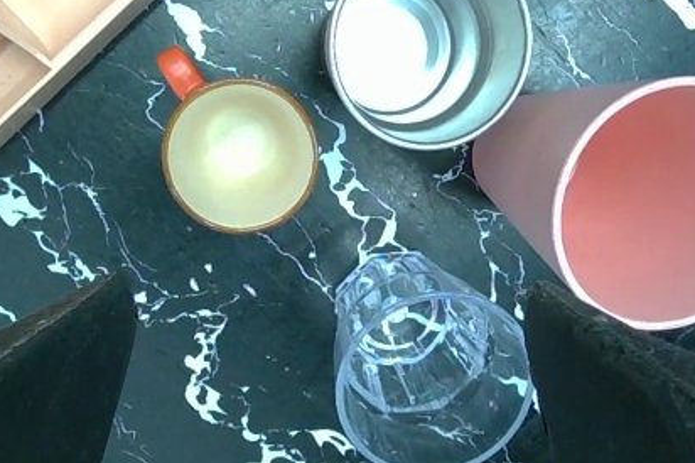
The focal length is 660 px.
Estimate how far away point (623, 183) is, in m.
0.31
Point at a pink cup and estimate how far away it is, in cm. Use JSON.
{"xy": [646, 190], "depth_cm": 29.1}
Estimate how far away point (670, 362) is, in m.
0.10
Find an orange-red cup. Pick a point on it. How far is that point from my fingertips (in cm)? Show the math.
Where the fingertips would meet: pixel (325, 295), depth ≈ 14.9 cm
Orange-red cup: pixel (238, 142), depth ≈ 27.6 cm
Ahead = object depth - fingertip depth = 27.6 - 14.9 = 12.7 cm
Right of the fingertips ≈ -3.8 cm
Down from the fingertips ≈ -4.7 cm
Straight-line distance = √(ahead² + right² + down²) = √(12.7² + (-3.8)² + (-4.7)²) = 14.1 cm
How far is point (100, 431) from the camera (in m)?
0.13
